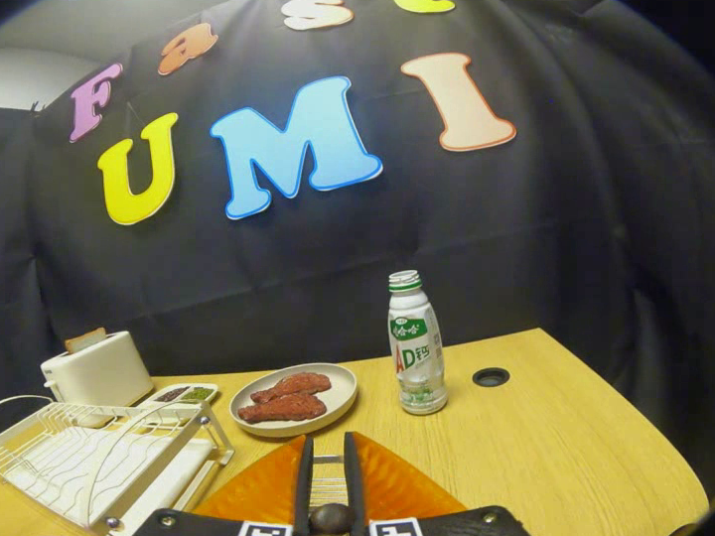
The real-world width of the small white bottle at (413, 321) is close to 0.06 m.
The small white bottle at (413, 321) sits 0.34 m from the camera.
